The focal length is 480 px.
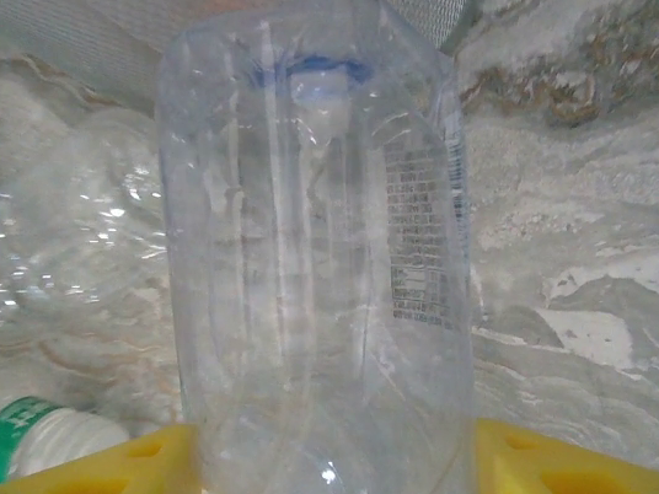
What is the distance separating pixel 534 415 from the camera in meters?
0.183

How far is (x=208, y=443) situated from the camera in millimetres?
88

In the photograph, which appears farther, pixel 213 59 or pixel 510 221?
pixel 510 221

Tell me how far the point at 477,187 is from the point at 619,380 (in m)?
0.092

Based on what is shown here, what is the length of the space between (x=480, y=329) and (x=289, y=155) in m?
0.125

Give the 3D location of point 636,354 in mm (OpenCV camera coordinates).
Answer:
(116, 41, 178)

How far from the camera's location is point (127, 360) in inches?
9.19

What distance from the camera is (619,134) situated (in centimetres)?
19.3

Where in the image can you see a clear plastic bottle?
(320,279)

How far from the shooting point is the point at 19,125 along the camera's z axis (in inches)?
10.93

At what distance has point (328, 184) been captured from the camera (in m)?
0.106

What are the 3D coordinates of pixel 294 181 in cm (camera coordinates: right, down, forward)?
(-0.8, -1.4, 10.5)

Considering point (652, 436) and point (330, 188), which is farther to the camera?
point (652, 436)

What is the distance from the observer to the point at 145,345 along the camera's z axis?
232 mm

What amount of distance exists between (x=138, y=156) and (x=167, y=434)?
11.7 centimetres

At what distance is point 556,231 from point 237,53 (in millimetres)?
151

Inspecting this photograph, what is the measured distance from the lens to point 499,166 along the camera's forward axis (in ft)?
0.667

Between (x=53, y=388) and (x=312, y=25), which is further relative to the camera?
(x=53, y=388)
